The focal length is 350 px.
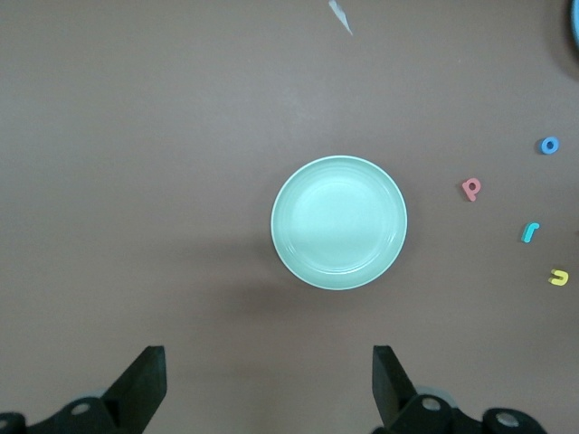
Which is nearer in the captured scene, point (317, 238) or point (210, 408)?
point (317, 238)

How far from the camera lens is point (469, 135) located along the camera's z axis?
0.517 metres

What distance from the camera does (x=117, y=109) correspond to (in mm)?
503

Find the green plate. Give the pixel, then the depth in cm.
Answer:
(339,223), 52.6 cm

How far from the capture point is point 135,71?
0.496 meters

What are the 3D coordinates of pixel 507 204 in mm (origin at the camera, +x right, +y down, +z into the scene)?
(331, -25, 533)

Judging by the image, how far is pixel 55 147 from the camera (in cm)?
50.9

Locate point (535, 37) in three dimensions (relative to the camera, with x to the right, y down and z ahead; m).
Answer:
(0.348, -0.263, 0.499)

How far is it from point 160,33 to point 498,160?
1.727 ft

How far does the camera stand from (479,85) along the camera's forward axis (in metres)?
0.507

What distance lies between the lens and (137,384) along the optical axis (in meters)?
0.122

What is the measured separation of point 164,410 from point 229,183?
389 mm

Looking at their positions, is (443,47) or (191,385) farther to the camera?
(191,385)

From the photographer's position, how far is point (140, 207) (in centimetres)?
52.4

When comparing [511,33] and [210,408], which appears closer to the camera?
[511,33]

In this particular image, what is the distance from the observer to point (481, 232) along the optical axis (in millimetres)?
539

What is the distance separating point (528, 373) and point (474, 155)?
1.230 feet

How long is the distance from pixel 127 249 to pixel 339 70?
0.412 meters
